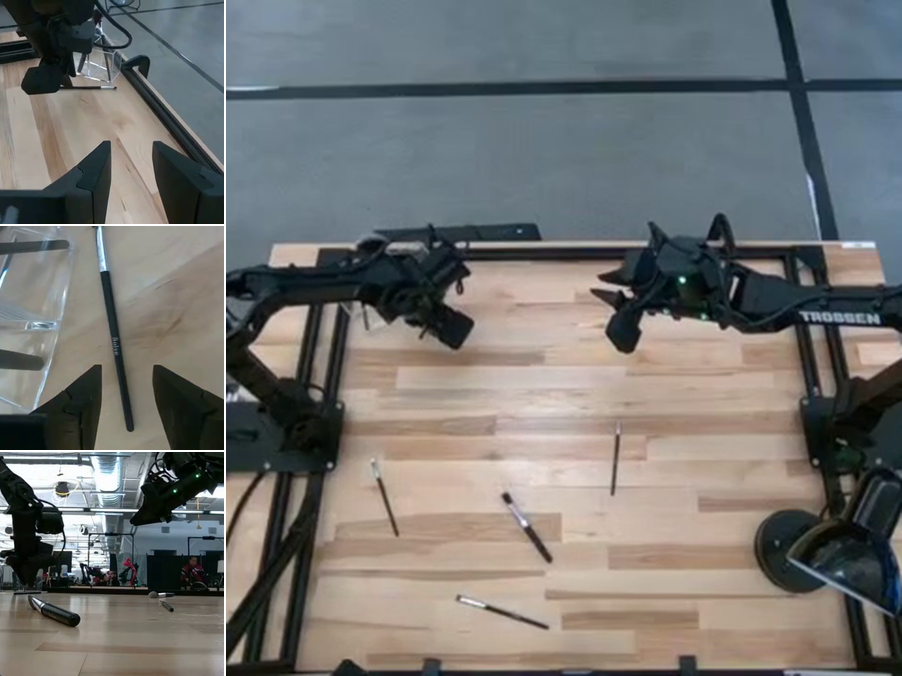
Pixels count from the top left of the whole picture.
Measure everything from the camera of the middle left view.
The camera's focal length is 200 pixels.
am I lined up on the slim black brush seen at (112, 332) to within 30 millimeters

yep

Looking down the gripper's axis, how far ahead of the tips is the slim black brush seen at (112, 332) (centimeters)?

2.6 centimeters

